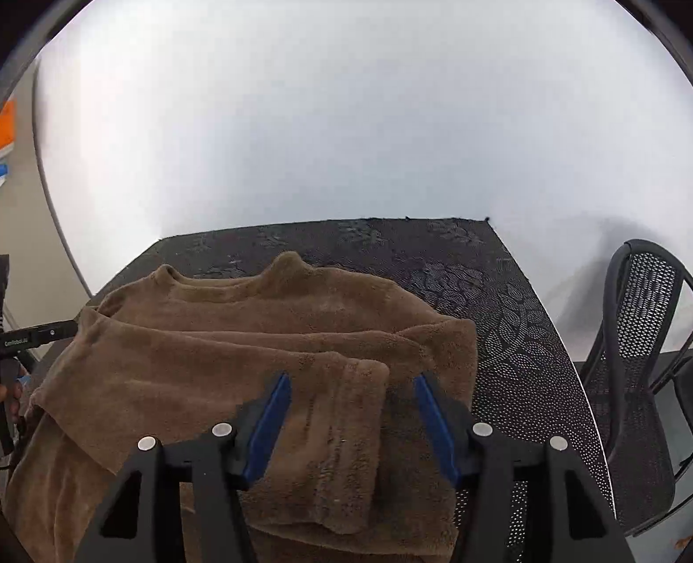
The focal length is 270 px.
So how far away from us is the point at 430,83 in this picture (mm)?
Approximately 345 mm
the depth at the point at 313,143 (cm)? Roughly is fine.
Approximately 44 cm
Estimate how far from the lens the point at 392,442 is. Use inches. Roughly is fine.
Approximately 5 in
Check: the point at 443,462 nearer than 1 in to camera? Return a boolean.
False
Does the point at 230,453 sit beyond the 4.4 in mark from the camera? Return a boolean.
False
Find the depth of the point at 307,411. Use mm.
Approximately 150 mm
